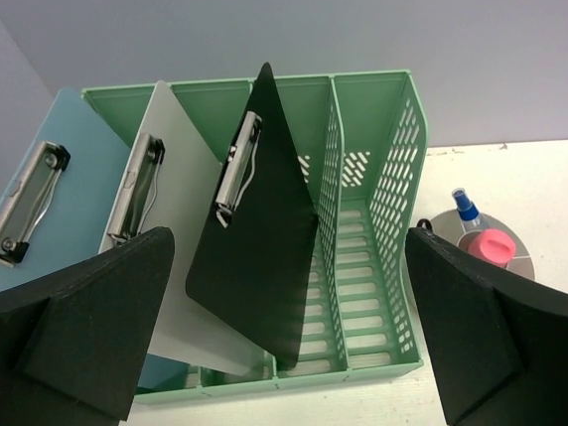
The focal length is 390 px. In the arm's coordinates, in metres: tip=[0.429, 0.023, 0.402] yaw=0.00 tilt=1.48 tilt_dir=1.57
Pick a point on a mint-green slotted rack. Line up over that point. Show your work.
Mint-green slotted rack: pixel (356, 123)
Spot straight below the gripper: (291, 382)
Offset right in the picture ≈ 0.071 m
Offset up in the picture ≈ 0.247 m
Picture right, in the arm's axes = (cos(yaw), sin(yaw)) = (cos(0.00), sin(0.00)) = (1.000, 0.000)
Picture up, in the arm's axes = (-sin(yaw), cos(yaw)) = (0.000, 1.000)
Move = offset right × picture right + offset up × picture up = 0.071 × (1.000, 0.000) + 0.247 × (0.000, 1.000) = (0.071, 0.247) m
Goal = tip + move = (0.429, 0.023) + (0.071, 0.247) = (0.500, 0.270) m
Distance to move = √(0.071² + 0.247²) = 0.257 m
Lined up to begin with (within 0.02 m)? 0.257 ≥ 0.02, so no
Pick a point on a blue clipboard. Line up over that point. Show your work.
Blue clipboard: pixel (57, 207)
Spot straight below the gripper: (291, 382)
Offset right in the picture ≈ -0.187 m
Offset up in the picture ≈ 0.091 m
Picture right, in the arm's axes = (cos(yaw), sin(yaw)) = (cos(0.00), sin(0.00)) = (1.000, 0.000)
Picture up, in the arm's axes = (-sin(yaw), cos(yaw)) = (0.000, 1.000)
Move = offset right × picture right + offset up × picture up = -0.187 × (1.000, 0.000) + 0.091 × (0.000, 1.000) = (-0.187, 0.091) m
Goal = tip + move = (0.429, 0.023) + (-0.187, 0.091) = (0.242, 0.114) m
Distance to move = √((-0.187)² + 0.091²) = 0.208 m
Lined up to begin with (within 0.02 m)? 0.208 ≥ 0.02, so no
